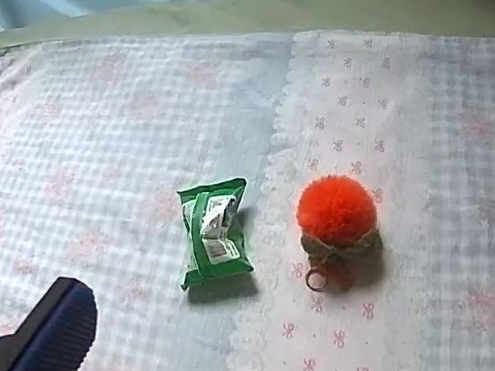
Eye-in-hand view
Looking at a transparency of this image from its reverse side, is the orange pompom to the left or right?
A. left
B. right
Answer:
A
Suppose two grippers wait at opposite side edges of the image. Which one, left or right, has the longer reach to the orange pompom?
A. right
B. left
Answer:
B
